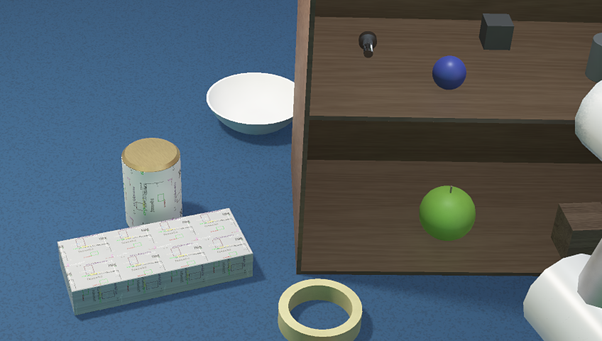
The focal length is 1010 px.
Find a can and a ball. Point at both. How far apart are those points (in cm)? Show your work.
Can: at (151, 181), depth ~ 126.8 cm
Ball: at (449, 72), depth ~ 117.1 cm
Offset in the image plane ~ 38.0 cm
Depth offset = 126.8 - 117.1 = 9.7 cm
Distance = sqrt(offset in the image plane**2 + depth offset**2) = sqrt(38.0**2 + 9.7**2) = 39.2 cm
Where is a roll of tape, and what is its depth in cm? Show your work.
Location: (322, 293)
Opposite edges: (278, 310), (361, 310)
Apparent span = 361 - 278 = 83 px
Physical span ~ 9.8 cm
Depth = focal length * physical span / apparent span = 1010 * 9.8 / 83 = 119.3 cm
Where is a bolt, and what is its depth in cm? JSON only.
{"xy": [368, 42], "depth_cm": 124.8}
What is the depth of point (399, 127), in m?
1.444
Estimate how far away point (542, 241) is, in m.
1.339
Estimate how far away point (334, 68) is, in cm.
122.8
